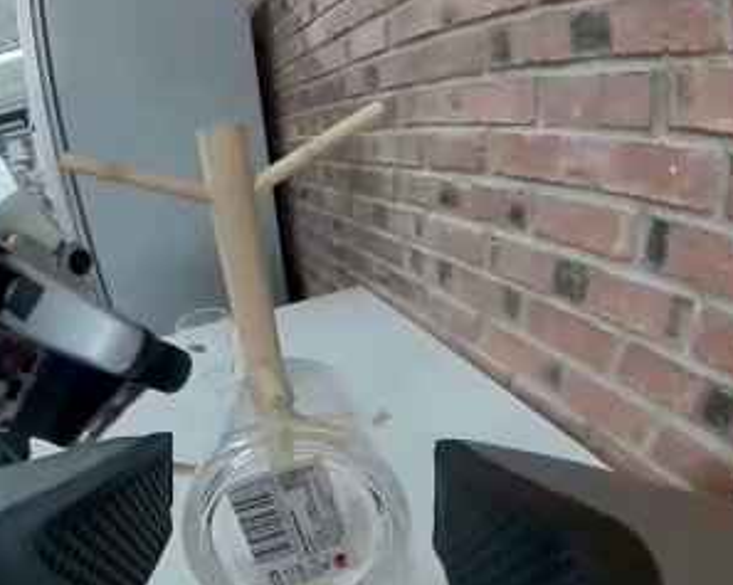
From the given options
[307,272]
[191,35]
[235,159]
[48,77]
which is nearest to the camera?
[235,159]

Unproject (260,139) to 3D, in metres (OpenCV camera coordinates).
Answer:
(-0.266, -0.395, 0.884)

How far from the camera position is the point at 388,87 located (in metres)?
0.529

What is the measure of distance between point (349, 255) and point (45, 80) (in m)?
0.800

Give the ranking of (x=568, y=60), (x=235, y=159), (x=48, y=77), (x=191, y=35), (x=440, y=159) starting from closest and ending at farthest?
(x=235, y=159)
(x=568, y=60)
(x=440, y=159)
(x=48, y=77)
(x=191, y=35)

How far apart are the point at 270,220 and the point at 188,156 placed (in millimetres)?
278

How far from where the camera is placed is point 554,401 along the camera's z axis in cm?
43.2

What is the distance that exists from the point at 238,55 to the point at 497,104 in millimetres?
711

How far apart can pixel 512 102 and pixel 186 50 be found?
30.06 inches

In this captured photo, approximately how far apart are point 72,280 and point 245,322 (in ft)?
0.455

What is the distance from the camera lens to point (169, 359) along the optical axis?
167mm

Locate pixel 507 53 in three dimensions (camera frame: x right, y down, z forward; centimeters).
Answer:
(15.6, -24.5, 34.5)

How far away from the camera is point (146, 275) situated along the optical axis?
33.24 inches

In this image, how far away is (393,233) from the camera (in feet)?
2.109

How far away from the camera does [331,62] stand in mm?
637

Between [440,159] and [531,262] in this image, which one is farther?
[440,159]

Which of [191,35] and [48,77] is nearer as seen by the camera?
[48,77]

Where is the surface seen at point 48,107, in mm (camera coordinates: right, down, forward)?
(-689, -406, 578)

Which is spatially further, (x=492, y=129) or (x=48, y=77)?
(x=48, y=77)

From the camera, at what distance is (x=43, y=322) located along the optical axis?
13.8 cm

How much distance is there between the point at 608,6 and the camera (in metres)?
0.243

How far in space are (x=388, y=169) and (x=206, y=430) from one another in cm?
48.3

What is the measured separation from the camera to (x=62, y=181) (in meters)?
0.654
